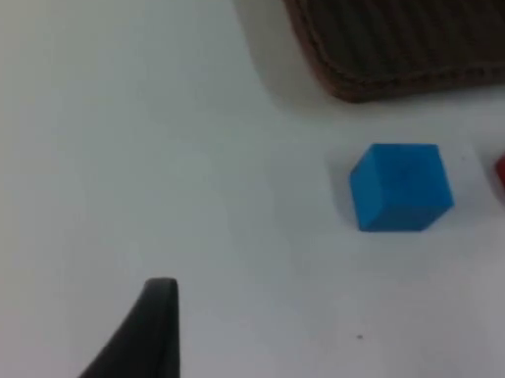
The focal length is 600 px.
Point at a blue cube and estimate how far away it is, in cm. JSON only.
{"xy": [400, 186], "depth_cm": 41.1}
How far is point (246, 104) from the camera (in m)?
0.493
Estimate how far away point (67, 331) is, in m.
0.383
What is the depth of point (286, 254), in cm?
42.9
